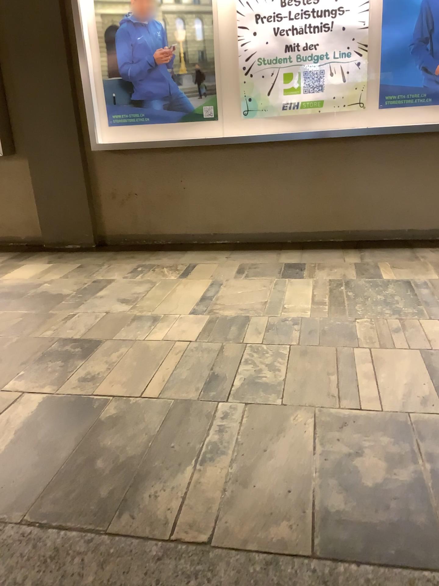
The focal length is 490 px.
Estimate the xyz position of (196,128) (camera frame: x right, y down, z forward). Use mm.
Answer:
(-158, -1140, 3510)

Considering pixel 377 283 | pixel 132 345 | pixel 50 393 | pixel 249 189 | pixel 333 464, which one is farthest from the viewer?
pixel 249 189

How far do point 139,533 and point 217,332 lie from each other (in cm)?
113

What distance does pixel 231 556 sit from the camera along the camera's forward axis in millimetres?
1050

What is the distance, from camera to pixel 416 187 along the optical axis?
3395 millimetres

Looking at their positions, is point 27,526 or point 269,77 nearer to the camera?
point 27,526

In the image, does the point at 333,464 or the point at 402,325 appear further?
the point at 402,325

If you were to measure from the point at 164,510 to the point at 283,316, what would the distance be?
1278 mm

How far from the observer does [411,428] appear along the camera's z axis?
56.3 inches

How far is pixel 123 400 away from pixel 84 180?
8.50 ft

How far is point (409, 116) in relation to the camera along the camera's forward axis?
317 centimetres

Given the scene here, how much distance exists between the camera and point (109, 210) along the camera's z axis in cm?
391

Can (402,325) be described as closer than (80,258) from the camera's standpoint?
Yes

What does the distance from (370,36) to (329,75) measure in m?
0.33

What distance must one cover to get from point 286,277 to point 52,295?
53.7 inches

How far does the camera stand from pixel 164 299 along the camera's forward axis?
2617 millimetres

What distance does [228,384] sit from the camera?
68.3 inches

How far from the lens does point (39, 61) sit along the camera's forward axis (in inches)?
141

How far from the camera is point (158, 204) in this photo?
382 centimetres

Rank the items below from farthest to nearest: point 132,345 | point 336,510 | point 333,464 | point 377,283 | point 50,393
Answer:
point 377,283 > point 132,345 > point 50,393 > point 333,464 > point 336,510

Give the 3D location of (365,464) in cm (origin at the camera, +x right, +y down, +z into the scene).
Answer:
(39, 47, 129)

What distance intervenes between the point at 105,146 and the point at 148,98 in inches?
19.4

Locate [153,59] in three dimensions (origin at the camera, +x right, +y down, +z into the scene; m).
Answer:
(-0.46, -1.59, 3.41)
